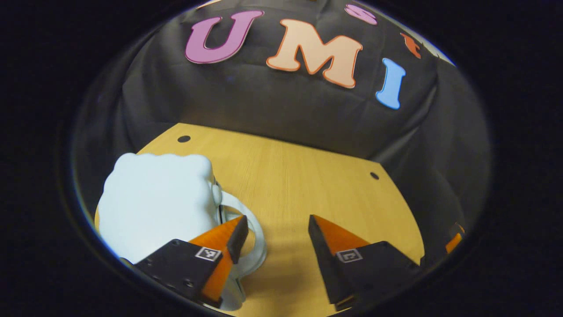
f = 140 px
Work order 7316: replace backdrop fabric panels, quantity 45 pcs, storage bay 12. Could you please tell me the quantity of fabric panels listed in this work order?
The work order lists a quantity of 45 pcs.

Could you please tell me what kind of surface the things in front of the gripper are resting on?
They are resting on a light wooden tabletop.

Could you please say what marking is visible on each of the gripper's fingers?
A small black-and-white square marker

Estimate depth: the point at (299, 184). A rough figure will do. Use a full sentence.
The z-distance from the camera to the point at (299, 184) is 409 mm.

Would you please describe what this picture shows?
A wide-angle view shows a gripper with black and orange fingers over a light wooden table, with a pale, bumpy-edged object on the left and colorful letters on a dark backdrop behind.

